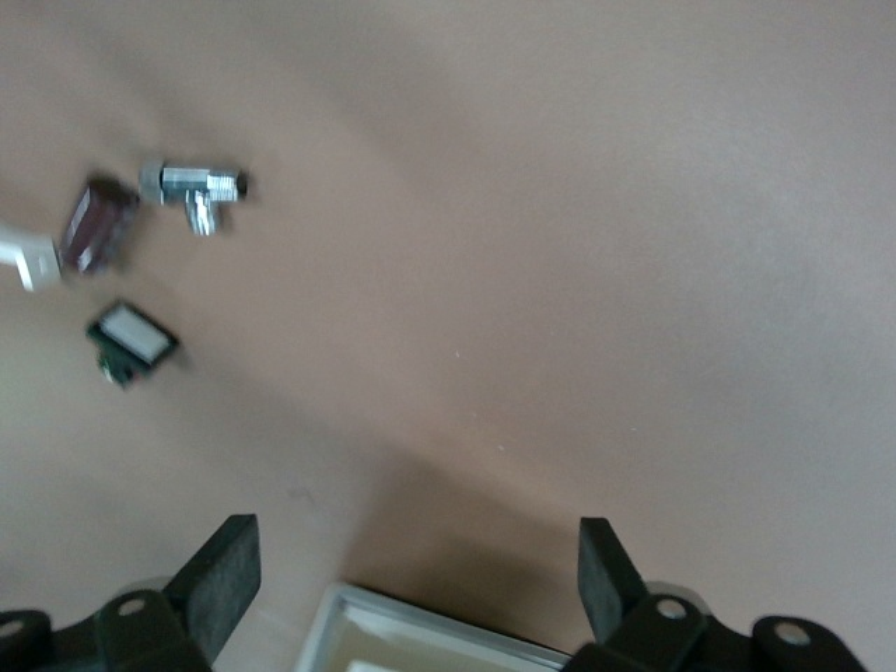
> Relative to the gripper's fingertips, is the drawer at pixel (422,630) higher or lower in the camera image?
lower
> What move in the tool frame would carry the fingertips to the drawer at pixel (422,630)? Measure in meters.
left 0.019 meters, down 0.236 meters and forward 0.319 meters
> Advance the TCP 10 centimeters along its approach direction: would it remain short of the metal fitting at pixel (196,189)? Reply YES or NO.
YES
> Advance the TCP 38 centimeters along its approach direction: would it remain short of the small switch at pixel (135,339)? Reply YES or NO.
NO
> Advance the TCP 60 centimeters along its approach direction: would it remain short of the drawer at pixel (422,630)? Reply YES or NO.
NO
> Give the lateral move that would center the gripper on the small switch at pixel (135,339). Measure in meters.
left 0.209 meters
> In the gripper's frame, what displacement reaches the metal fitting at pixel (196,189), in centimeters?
left 13.8 centimeters, up 13.7 centimeters and forward 16.1 centimeters
